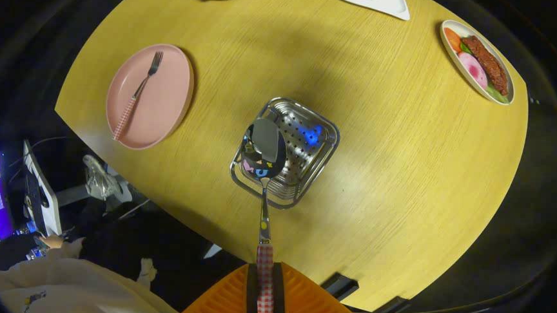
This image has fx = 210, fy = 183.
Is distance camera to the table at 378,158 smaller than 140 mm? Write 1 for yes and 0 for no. 0
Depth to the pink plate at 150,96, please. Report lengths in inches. Close to 12.4 in.
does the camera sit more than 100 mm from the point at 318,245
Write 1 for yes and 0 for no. 1
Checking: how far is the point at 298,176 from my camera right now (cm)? About 27.2 cm.
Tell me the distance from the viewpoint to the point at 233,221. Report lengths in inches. The depth is 12.7 in.
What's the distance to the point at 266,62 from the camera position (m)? 0.291 m.
